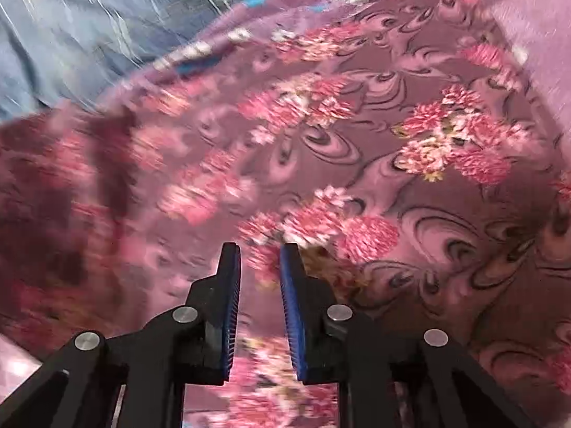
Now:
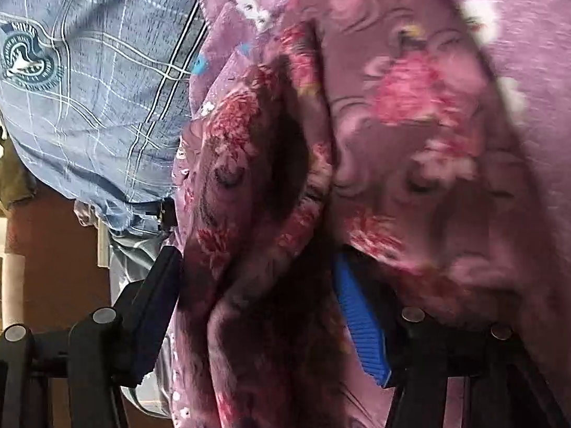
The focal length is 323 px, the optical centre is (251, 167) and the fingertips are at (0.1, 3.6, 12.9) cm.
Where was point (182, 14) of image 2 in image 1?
out of view
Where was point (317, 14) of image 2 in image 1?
[424, 6]
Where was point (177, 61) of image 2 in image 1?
out of view
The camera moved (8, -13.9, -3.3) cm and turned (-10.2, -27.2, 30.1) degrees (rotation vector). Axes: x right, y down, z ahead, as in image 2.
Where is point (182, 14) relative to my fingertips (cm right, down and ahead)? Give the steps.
Match in image 1: out of view, so can't triangulate
Depth by eye ≈ 27.2 cm
Right of the camera ≈ -6.5 cm
Down from the camera ≈ -14.2 cm
Offset = (right, down, depth) - fingertips = (-6.5, -14.2, 27.2) - (0.1, 3.6, 12.9) = (-6.6, -17.8, 14.3) cm
If I closed now, would that point be between the fingertips? no
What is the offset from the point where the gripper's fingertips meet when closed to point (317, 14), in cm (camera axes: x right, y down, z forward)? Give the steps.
Match in image 1: (424, 6)
Lens distortion: too large to triangulate
Depth by eye ≈ 13.2 cm
Right of the camera ≈ 3.0 cm
Down from the camera ≈ -6.9 cm
Offset = (right, down, depth) - fingertips = (3.0, -6.9, 13.2) - (0.1, 3.6, 12.9) = (2.9, -10.5, 0.3) cm
If I closed now, would that point be between the fingertips? no
